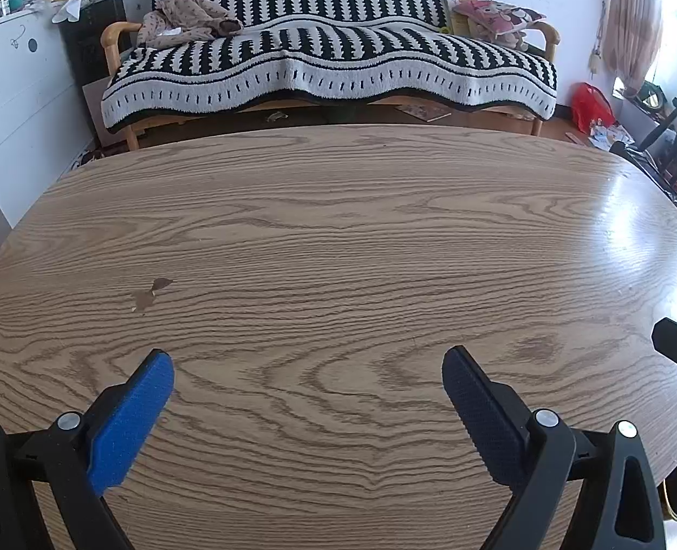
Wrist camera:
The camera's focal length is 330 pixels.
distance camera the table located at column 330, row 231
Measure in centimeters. ~30.7 centimeters
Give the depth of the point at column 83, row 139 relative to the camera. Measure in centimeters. ~116.3 centimeters
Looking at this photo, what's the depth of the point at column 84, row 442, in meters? ~0.056 meters
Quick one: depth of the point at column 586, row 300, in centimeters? ~25.9 centimeters
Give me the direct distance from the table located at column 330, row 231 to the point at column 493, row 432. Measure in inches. ~9.8 inches
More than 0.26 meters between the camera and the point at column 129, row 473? nope
